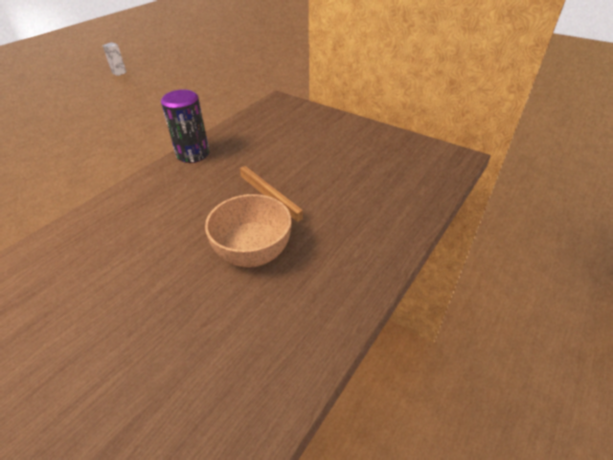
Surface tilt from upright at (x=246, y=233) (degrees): 90°
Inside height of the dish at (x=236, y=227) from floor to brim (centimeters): 4.5 cm
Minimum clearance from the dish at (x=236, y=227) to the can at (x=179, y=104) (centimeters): 19.5 cm
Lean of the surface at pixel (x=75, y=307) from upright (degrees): 90°
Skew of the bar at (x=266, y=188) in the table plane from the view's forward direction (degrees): 39°
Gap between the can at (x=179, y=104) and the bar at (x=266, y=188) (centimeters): 9.5 cm
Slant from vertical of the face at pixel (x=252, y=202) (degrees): 5°
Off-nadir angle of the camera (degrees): 47°
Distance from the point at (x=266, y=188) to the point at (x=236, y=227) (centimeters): 9.4 cm
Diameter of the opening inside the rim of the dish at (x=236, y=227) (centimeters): 11.7 cm
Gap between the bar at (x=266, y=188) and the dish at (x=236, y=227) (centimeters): 2.6 cm
